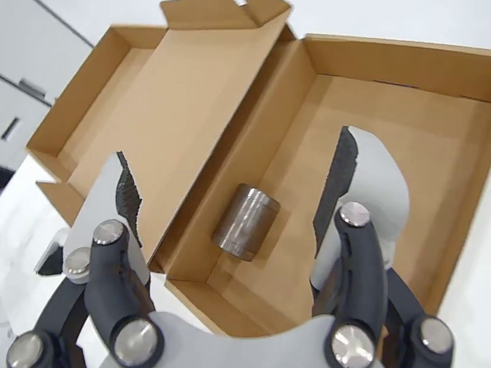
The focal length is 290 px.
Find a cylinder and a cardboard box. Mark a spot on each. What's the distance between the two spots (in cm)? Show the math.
Cylinder: pixel (247, 220), depth ≈ 29.1 cm
Cardboard box: pixel (212, 102), depth ≈ 34.2 cm
Gap in the image plane ≈ 13.5 cm
Depth gap = 34.2 − 29.1 = 5.1 cm
Straight-line distance = √(gap in the image plane² + depth gap²) = √(13.5² + 5.1²) = 14.4 cm
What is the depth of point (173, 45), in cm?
45.2
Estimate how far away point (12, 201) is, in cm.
60.8
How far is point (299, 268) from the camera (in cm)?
29.2
